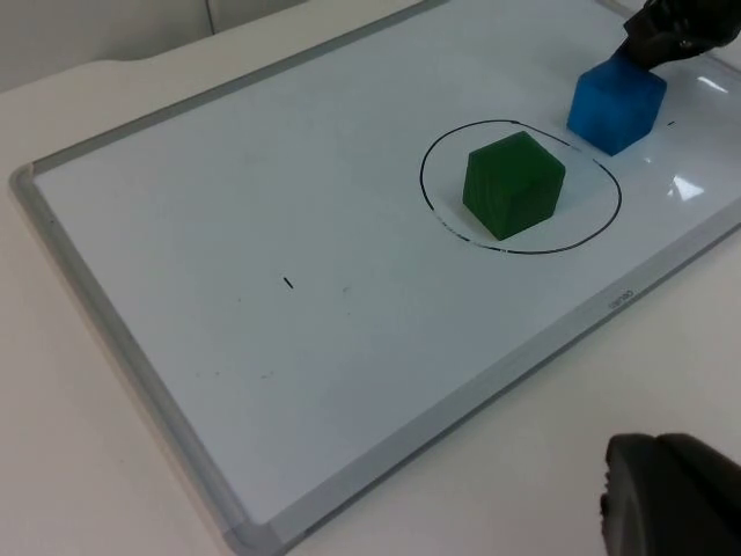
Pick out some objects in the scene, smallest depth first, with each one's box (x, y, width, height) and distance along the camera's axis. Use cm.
green cube: [463, 132, 103, 108], 48.4 cm
whiteboard: [16, 0, 725, 554], 51.2 cm

